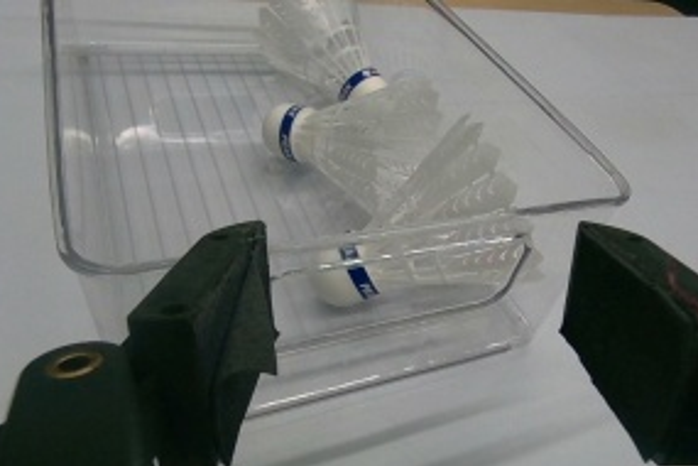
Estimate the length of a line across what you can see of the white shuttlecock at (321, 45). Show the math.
Real size: about 5.0 cm
Edges: (273, 65), (355, 32)
Size in the image = sqrt((355 - 273)^2 + (65 - 32)^2) = 88 px
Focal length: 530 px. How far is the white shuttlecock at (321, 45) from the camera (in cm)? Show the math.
Distance = focal length * real size / size in the image = 530 * 5.0 / 88 = 30.1 cm
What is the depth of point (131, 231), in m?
0.214
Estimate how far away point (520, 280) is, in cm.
17.6
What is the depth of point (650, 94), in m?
0.428
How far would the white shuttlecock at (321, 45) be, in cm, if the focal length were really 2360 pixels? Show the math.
Distance = focal length * real size / size in the image = 2360 * 5.0 / 88 = 134.1 cm
